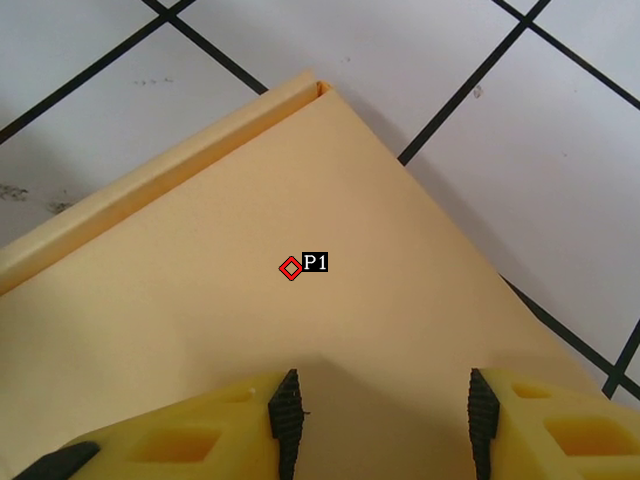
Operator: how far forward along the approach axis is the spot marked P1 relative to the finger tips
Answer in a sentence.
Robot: For the fingertips to be even with the spot marked P1, the arm must advance 0.020 m.
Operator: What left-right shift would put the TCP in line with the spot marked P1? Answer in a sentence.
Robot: The horizontal offset in the image from the tool tip to the spot marked P1 is 0.020 m to the left.
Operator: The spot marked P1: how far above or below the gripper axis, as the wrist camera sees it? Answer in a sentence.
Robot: In the gripper frame, the vertical correction needed to align with the spot marked P1 is 0.017 m up.
